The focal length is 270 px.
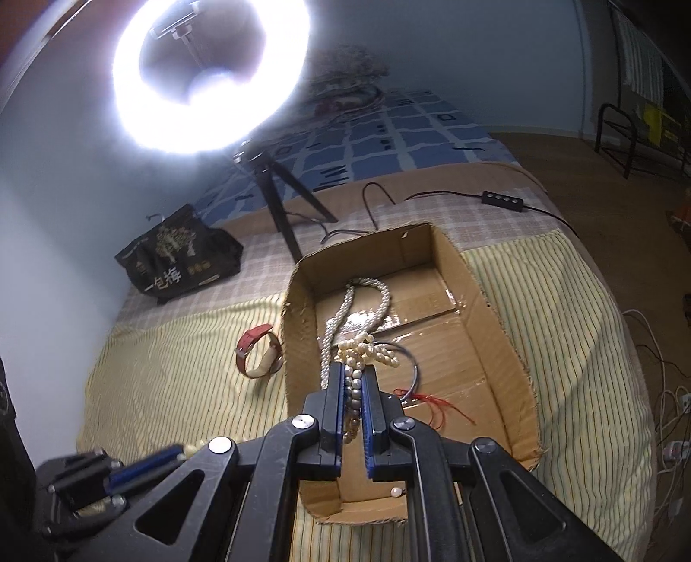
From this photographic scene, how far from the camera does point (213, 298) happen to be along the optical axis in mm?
406

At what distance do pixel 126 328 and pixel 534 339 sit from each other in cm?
70.8

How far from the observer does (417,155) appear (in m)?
0.54

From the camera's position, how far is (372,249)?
11.65 inches

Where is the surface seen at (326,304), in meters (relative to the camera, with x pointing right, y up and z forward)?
(-0.026, -0.004, 0.317)

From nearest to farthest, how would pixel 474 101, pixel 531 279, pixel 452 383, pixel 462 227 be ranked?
pixel 452 383 < pixel 531 279 < pixel 462 227 < pixel 474 101

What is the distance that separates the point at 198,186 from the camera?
0.85 meters

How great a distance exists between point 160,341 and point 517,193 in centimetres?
66.7

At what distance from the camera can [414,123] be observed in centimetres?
70.3

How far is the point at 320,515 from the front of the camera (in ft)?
0.47

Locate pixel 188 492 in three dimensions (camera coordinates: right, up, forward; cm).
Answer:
(-4.3, -5.2, 4.8)

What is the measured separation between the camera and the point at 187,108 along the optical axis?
221 millimetres

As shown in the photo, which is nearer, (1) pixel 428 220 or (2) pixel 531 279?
(2) pixel 531 279

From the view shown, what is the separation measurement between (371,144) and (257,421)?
0.72m

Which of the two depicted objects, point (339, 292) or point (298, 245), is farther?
point (298, 245)

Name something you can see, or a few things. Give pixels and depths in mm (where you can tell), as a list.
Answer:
- pearl string [365,350]
- red-cord green pendant [436,404]
- cardboard box [489,315]: 197 mm
- long pearl necklace [380,298]

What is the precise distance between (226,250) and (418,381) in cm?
35.6

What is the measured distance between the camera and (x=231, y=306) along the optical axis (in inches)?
14.49
